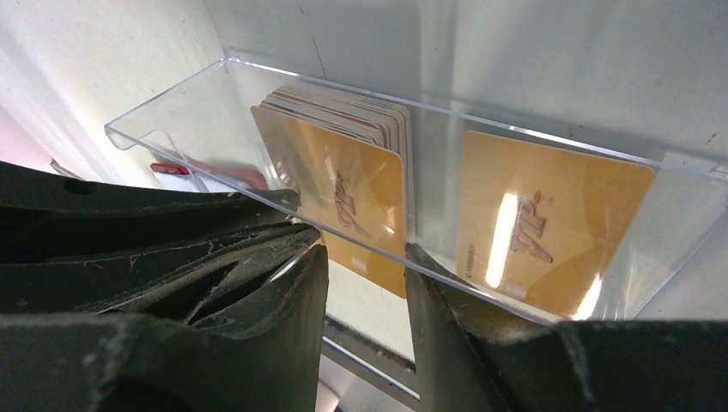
Distance of the point at <528, 251> from camera < 7.4 cm? Write 1 for yes and 0 for no.
Answer:
0
Which has more distance from the camera: the point at <344, 111> or the point at <34, 299>?
Answer:
The point at <344, 111>.
Now find how far the point at <561, 92> is from the point at <34, 299>. [cm]
Answer:
15.0 cm.
